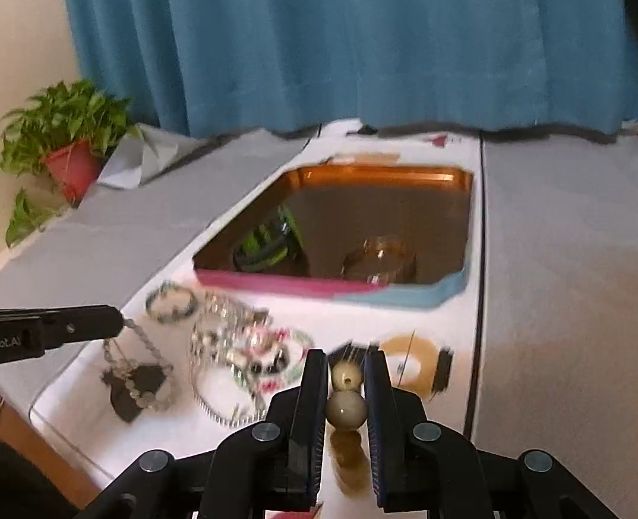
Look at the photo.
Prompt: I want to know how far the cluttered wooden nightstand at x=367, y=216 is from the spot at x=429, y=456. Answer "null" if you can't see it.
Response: null

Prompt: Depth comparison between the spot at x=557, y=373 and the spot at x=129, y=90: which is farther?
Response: The spot at x=129, y=90.

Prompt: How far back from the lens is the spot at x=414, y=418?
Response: 81 mm.

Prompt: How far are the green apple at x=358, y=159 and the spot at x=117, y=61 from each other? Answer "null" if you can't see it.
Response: null

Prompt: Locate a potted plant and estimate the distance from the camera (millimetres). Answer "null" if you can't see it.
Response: x=69, y=148, 639 mm

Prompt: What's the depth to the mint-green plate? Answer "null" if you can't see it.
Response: null

